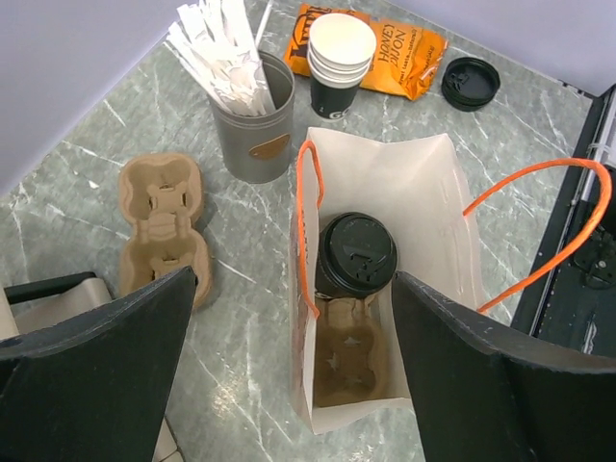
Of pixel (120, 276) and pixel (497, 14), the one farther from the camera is pixel (497, 14).
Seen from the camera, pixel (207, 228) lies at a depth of 536mm.
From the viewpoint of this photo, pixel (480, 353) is 74mm away.
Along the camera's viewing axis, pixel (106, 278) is 501mm out.
